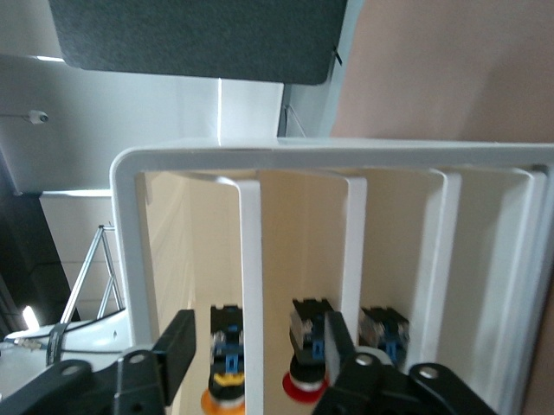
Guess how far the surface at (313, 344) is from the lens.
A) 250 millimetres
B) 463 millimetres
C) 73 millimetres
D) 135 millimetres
A
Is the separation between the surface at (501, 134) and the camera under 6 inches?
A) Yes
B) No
B
